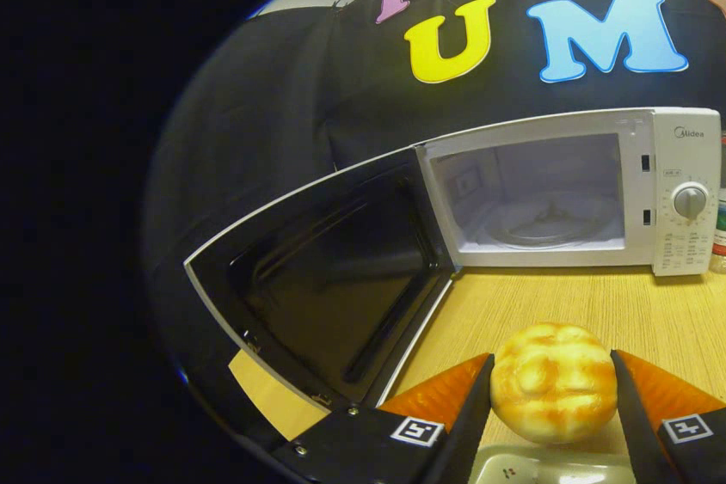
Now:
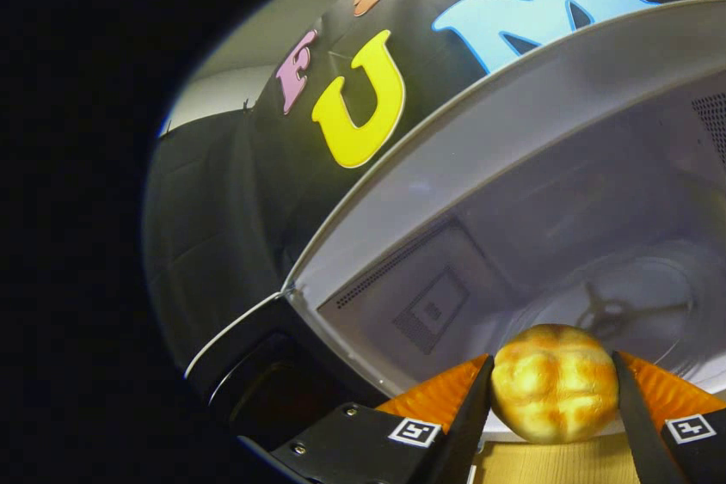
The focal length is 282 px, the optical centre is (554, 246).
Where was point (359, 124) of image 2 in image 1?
[444, 56]
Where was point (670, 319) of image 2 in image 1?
[579, 222]
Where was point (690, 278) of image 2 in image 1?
[599, 210]
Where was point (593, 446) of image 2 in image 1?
[521, 266]
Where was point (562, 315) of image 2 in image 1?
[531, 210]
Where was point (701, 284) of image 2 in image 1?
[602, 213]
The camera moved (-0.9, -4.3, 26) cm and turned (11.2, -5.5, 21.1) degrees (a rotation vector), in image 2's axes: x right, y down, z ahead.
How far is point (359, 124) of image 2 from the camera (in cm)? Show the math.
Match in image 1: (444, 56)
Lens distortion: too large to triangulate
Depth ≈ 42.7 cm
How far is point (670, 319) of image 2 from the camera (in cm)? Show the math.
Match in image 1: (579, 222)
Lens distortion: too large to triangulate
Depth ≈ 20.0 cm
